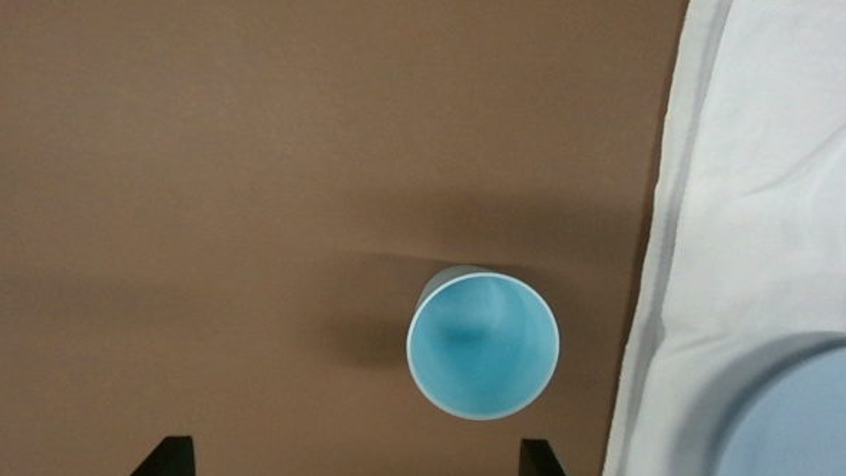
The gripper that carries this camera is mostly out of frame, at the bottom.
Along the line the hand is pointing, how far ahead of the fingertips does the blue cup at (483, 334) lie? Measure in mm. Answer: 200 mm ahead.
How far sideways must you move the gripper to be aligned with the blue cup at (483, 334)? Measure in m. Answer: Probably 0.070 m to the right.
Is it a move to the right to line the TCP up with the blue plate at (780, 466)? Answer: yep
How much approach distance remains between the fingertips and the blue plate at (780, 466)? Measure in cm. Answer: Close to 20.0 cm.
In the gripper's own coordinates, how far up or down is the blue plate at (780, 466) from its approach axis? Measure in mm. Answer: Move the gripper 94 mm down.
